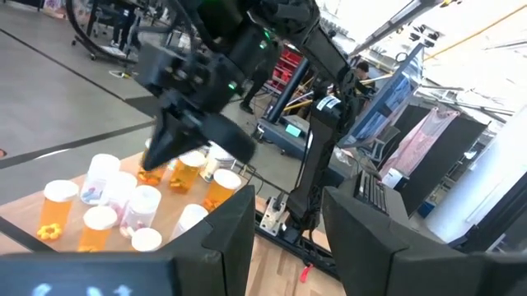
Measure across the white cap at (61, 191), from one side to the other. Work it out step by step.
Real size: about 2.1 cm
Edge pixels: (61, 180), (61, 201)
Apparent size = 201 - 180 = 21 px
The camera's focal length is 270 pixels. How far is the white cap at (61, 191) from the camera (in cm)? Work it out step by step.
Distance = focal length * real size / apparent size = 270 * 2.1 / 21 = 27.0 cm
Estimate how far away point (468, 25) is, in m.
3.981
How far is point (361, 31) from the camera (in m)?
4.437
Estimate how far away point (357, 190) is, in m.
1.088
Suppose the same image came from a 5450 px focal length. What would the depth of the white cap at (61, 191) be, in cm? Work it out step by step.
Distance = focal length * real size / apparent size = 5450 * 2.1 / 21 = 545.0 cm
